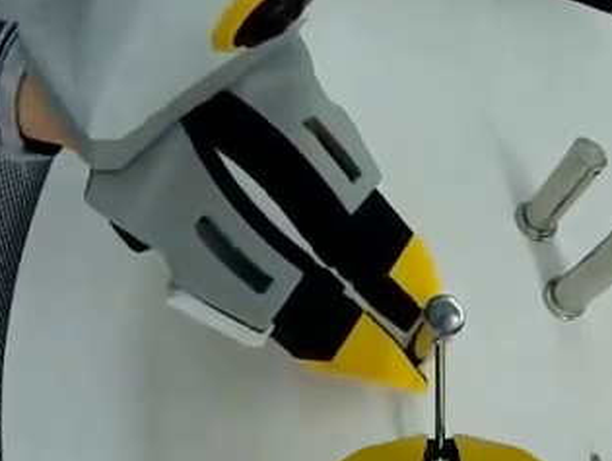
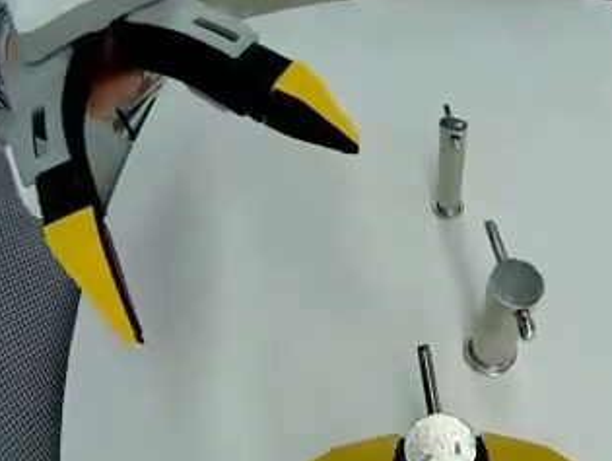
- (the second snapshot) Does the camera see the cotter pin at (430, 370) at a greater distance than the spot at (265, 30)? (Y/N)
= N
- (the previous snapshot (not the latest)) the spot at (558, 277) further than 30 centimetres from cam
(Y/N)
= N
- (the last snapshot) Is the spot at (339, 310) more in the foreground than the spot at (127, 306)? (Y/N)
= N
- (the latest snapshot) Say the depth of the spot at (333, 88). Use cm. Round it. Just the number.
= 34
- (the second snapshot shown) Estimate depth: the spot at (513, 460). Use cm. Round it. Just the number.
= 8
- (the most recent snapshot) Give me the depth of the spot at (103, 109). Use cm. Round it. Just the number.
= 20
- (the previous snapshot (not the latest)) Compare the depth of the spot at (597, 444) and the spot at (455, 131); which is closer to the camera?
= spot at (597, 444)
